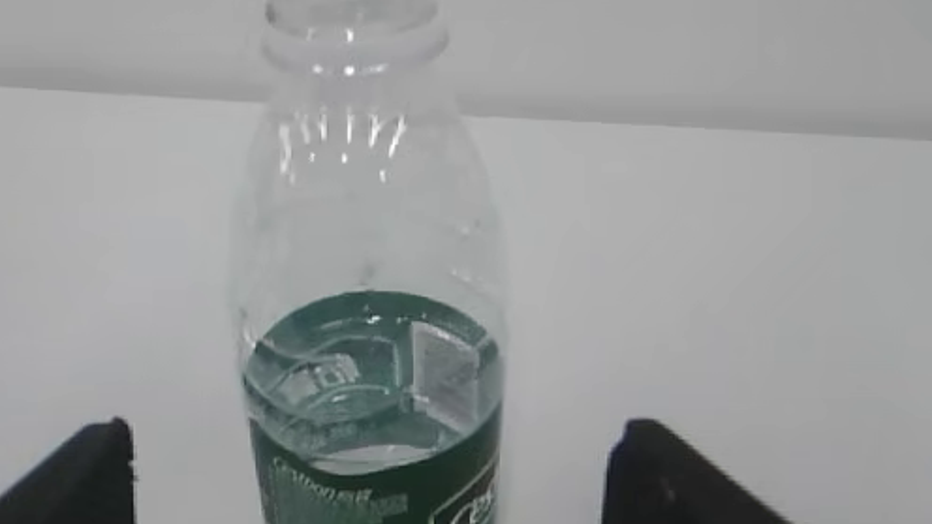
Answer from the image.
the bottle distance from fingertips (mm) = 254
